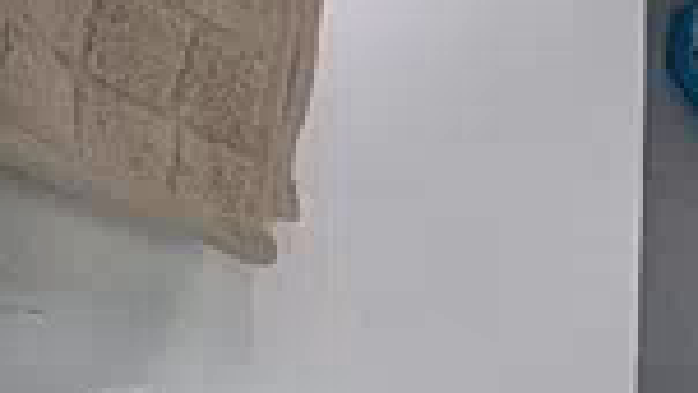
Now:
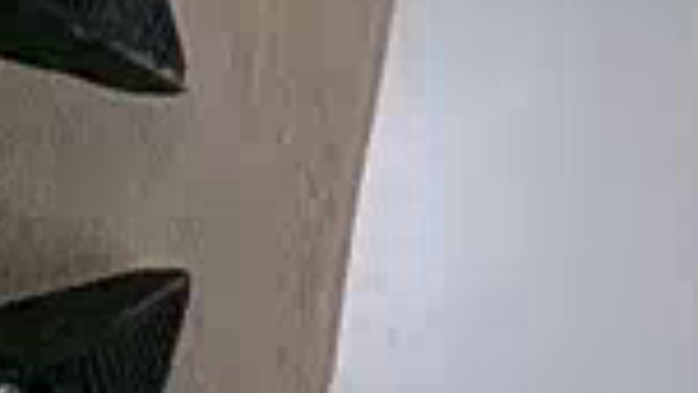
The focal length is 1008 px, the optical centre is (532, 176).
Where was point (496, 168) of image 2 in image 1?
out of view
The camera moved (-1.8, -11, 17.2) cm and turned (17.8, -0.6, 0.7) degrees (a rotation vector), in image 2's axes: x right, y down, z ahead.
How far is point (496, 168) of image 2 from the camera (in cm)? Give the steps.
In image 1: out of view, so can't triangulate
Depth by eye ≈ 35.1 cm
